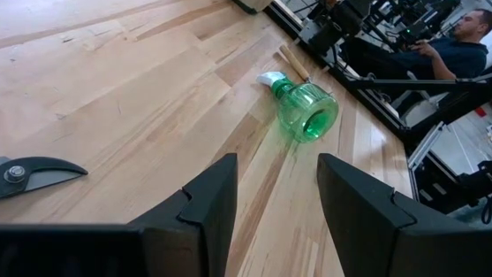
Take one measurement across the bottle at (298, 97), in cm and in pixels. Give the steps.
Physical span: about 7.8 cm
Edge pixels: (279, 118), (312, 84)
Apparent span = sqrt((312 - 279)^2 + (118 - 84)^2) = 47 px
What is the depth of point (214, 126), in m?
0.383
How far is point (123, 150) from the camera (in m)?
0.284
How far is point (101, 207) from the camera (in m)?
0.239
